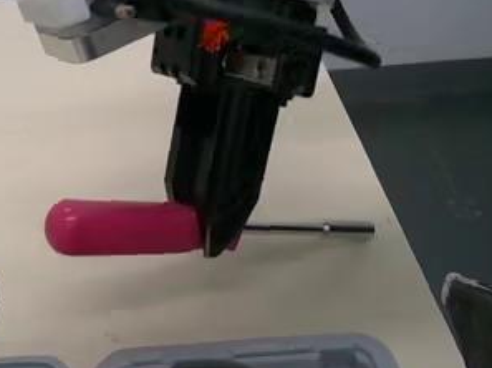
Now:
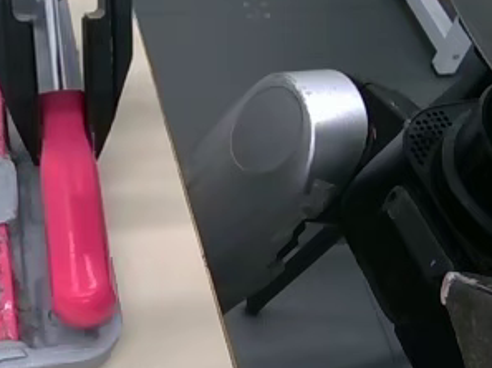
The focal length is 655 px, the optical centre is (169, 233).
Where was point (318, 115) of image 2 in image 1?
out of view
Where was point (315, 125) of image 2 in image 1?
out of view
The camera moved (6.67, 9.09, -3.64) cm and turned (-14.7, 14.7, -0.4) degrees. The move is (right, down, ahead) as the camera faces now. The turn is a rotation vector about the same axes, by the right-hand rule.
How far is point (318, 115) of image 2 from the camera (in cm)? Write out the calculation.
Match in image 1: out of view, so can't triangulate
Depth by eye: about 36.9 cm
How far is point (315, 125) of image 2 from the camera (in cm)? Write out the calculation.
Match in image 1: out of view, so can't triangulate
Depth by eye: about 36.8 cm
